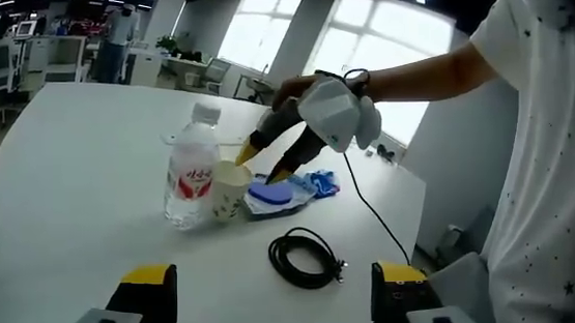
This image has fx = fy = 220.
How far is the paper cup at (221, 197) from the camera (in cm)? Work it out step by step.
Real span ~ 8.4 cm
Edges: (214, 215), (235, 166)
Span in pixels = sqrt((235 - 214)**2 + (215 - 166)**2) = 53 px
Distance from the camera = focal length * real span / span in pixels = 220 * 8.4 / 53 = 34.9 cm
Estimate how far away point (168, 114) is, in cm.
65.1
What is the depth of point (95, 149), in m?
0.334
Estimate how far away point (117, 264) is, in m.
0.186
